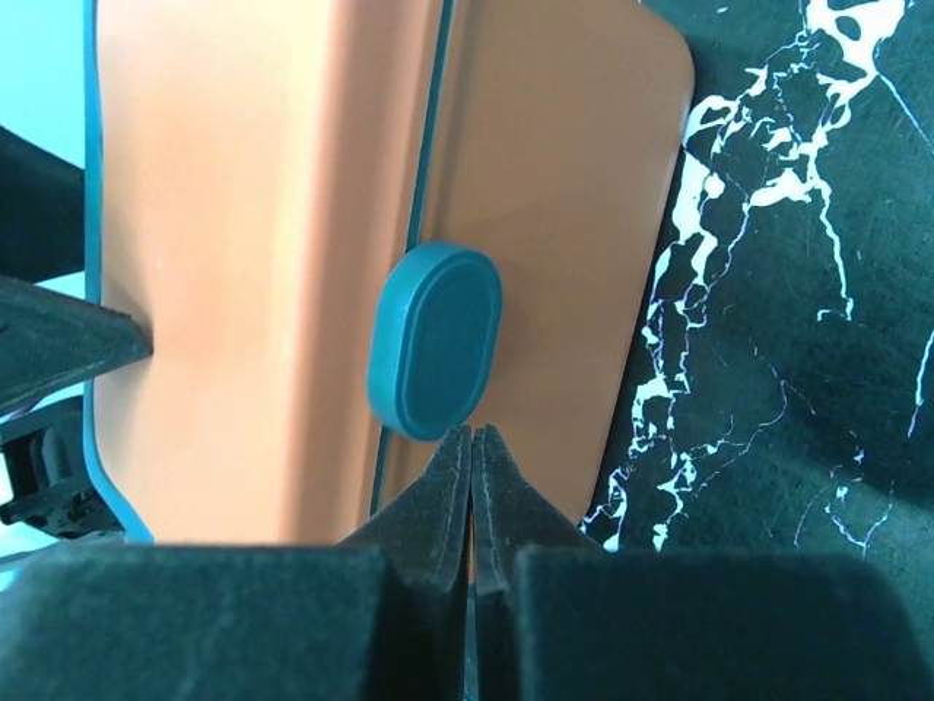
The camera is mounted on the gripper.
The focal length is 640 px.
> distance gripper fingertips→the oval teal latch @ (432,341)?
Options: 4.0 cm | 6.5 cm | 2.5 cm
2.5 cm
